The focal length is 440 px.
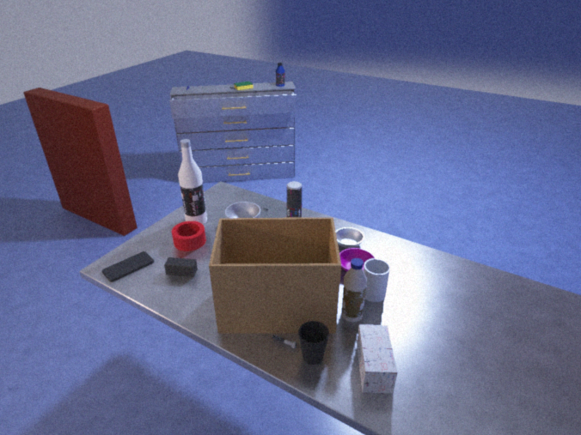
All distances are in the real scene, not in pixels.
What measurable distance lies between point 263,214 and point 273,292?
0.586 metres

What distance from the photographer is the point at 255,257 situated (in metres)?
1.226

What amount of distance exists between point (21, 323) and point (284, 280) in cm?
163.2

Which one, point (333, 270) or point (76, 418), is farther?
point (76, 418)

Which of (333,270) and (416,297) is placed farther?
(416,297)

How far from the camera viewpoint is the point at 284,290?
40.77 inches

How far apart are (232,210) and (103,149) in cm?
113.8

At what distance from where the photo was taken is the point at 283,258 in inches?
48.37

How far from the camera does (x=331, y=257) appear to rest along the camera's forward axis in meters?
1.155

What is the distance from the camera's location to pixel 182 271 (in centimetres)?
128.7

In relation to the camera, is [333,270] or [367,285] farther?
[367,285]

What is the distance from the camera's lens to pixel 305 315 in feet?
3.544

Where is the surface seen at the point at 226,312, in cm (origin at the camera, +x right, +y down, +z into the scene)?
(-15.7, 23.5, 107.4)

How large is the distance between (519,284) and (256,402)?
101.9cm

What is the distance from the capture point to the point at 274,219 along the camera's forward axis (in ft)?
3.797

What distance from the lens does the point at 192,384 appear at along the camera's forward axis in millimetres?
1740

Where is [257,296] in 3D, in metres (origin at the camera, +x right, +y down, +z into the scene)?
(-0.079, 0.189, 1.045)
